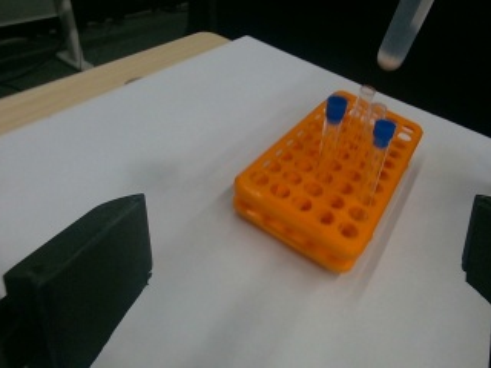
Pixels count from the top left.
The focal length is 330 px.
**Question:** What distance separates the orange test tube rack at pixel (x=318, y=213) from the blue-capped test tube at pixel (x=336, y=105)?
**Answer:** Close to 92 millimetres.

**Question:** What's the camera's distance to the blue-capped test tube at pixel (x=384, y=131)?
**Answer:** I'd say 250 millimetres.

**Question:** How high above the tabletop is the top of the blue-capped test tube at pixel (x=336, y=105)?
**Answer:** Its top is 131 millimetres up.

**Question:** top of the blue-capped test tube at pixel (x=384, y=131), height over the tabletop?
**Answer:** Its top is 126 millimetres up.

